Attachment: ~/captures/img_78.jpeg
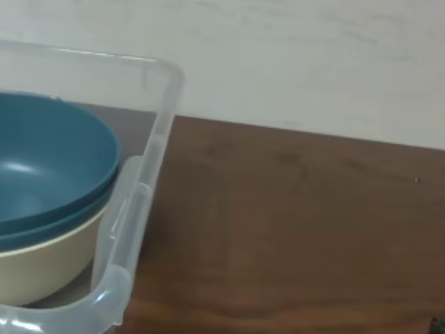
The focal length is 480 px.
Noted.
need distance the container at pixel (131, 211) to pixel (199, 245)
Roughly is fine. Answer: I'd say 0.18 meters.
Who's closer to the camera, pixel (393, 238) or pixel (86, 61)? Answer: Pixel (86, 61), by the look of it.
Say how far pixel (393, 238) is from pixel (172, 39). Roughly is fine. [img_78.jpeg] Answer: Somewhere around 0.32 meters.
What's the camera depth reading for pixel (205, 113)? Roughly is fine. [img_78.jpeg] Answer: 0.61 meters or so.
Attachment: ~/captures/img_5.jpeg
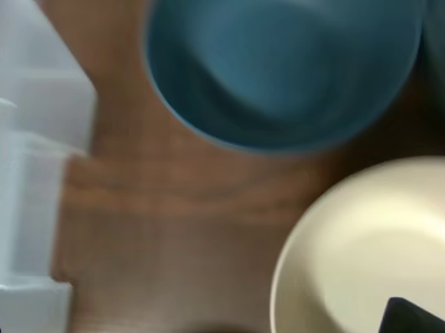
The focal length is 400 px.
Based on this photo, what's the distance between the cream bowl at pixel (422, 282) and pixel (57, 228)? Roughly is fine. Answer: The distance is about 0.27 meters.
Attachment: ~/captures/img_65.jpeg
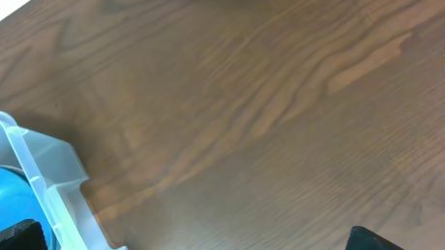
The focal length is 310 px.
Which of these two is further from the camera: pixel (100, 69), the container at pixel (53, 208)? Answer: Pixel (100, 69), it's more distant.
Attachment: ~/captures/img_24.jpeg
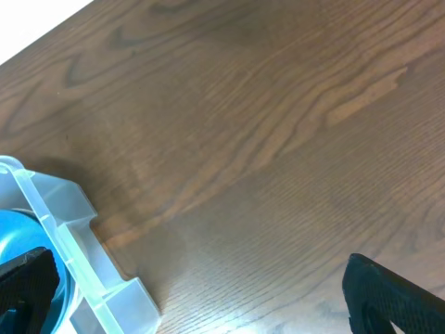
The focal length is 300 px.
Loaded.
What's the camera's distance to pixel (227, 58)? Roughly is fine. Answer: 0.42 meters from the camera.
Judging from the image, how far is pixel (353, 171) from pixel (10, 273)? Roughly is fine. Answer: That's roughly 0.39 meters.
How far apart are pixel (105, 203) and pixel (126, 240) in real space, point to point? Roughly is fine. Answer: roughly 0.06 meters
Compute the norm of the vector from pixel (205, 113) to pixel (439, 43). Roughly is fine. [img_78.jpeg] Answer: Just about 0.28 meters.
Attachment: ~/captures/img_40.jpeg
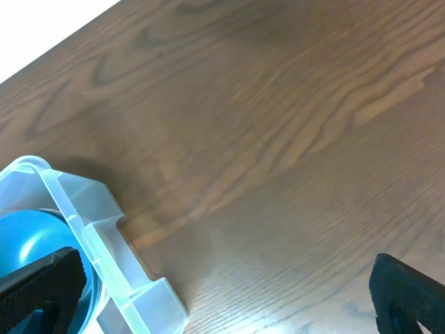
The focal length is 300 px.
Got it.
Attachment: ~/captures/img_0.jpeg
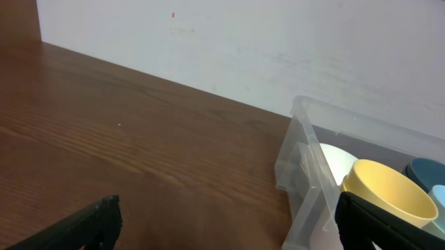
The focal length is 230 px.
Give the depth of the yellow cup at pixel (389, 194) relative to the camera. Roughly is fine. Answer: Looks like 0.23 meters.
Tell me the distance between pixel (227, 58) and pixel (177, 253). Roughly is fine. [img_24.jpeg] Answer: 0.28 meters
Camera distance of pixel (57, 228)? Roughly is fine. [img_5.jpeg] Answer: It's about 0.31 meters away.
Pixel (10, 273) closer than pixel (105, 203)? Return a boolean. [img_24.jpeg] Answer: True
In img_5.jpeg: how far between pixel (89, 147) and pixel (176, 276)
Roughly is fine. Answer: 0.12 meters or so.
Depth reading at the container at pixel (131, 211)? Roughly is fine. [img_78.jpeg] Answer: Roughly 0.23 meters.
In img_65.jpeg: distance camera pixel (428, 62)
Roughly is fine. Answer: Roughly 0.40 meters from the viewpoint.
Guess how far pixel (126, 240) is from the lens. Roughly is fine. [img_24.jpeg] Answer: 0.41 meters or so.
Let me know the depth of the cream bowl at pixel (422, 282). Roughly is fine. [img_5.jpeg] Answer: The cream bowl at pixel (422, 282) sits about 0.27 meters away.
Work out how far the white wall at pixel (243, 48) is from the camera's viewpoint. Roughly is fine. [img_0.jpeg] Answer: Close to 0.55 meters.
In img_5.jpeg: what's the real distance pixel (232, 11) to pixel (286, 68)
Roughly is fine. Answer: Approximately 0.06 meters.
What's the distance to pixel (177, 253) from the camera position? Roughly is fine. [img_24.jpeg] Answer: That's 0.40 meters.
